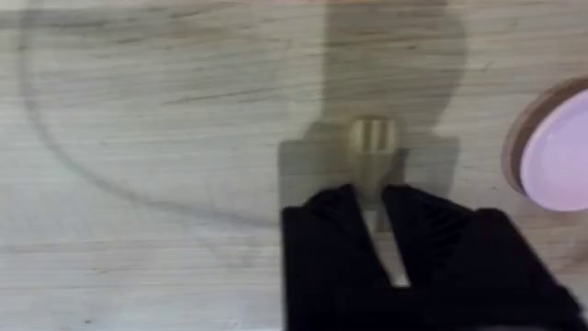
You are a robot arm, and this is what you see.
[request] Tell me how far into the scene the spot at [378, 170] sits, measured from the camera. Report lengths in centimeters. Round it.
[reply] 21
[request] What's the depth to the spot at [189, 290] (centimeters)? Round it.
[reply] 24
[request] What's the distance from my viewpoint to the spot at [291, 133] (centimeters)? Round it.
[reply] 19
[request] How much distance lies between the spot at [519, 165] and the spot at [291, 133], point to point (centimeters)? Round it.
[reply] 14
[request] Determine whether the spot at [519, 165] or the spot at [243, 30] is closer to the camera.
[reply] spot at [243, 30]
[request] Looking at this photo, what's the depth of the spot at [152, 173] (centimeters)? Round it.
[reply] 20
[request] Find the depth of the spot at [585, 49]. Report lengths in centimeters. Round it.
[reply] 17
